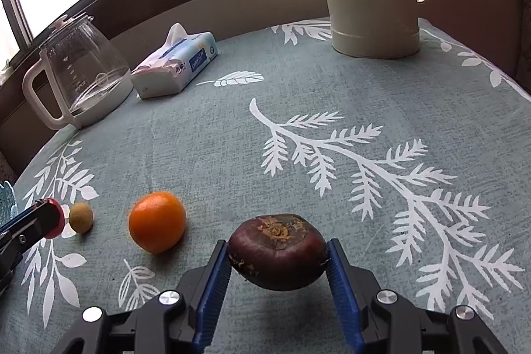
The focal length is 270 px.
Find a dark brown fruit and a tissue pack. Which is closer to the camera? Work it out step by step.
Dark brown fruit: pixel (279, 252), depth ≈ 10.6 cm
Tissue pack: pixel (165, 73), depth ≈ 33.0 cm
Depths: 10.6 < 33.0
Closer to the camera: dark brown fruit
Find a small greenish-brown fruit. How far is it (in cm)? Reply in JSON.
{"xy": [80, 213], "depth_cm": 19.3}
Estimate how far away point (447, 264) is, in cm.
11.6
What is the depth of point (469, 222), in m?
0.128
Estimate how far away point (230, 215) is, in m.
0.176
